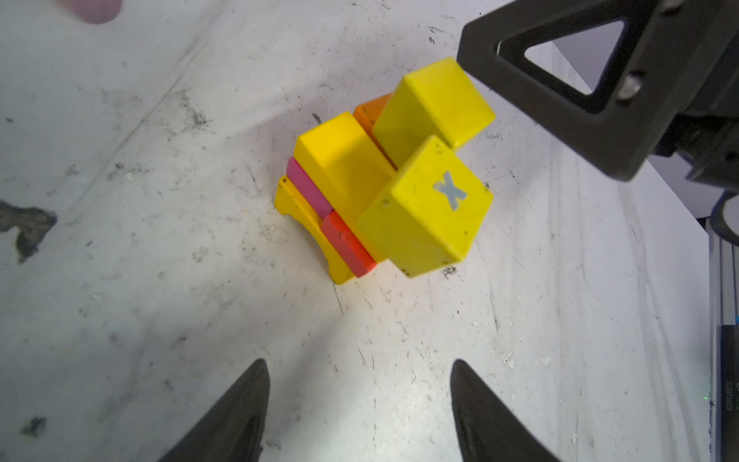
- What's the depth to the pink block at x=298, y=177?
- approx. 11.7 cm
- How wide is the yellow block at x=424, y=233, so I know how far to open the claw?
- approx. 3.9 cm
- The orange block at x=350, y=249 and the yellow cube at x=340, y=158: distance?
- approx. 3.6 cm
- How far is the orange block at x=350, y=249 from me, looking through this camera?
- approx. 11.2 cm
